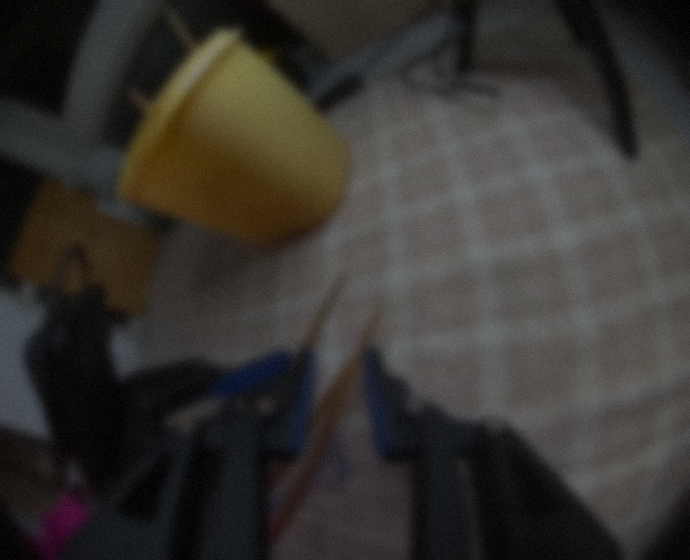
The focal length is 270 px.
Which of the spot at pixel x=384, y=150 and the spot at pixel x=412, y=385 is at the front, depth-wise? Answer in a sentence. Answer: Of the spot at pixel x=384, y=150 and the spot at pixel x=412, y=385, the lower depth value goes to the spot at pixel x=412, y=385.
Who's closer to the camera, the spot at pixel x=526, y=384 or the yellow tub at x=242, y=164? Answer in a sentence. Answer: Out of the spot at pixel x=526, y=384 and the yellow tub at x=242, y=164, closest to the camera is the spot at pixel x=526, y=384.
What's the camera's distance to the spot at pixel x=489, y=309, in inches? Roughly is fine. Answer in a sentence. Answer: Along the camera's viewing axis, the spot at pixel x=489, y=309 is 4 inches out.
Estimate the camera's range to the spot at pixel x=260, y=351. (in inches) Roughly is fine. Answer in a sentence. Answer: The spot at pixel x=260, y=351 is at a depth of 8 inches.
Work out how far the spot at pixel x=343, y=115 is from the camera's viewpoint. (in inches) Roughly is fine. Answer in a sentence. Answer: The estimated depth of the spot at pixel x=343, y=115 from the camera is 9 inches.
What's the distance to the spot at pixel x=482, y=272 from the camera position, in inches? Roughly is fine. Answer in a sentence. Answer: The camera's distance to the spot at pixel x=482, y=272 comes out to 5 inches.
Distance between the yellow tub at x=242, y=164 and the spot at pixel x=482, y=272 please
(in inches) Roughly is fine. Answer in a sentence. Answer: The estimated distance from the spot at pixel x=482, y=272 to the yellow tub at x=242, y=164 is 5 inches.
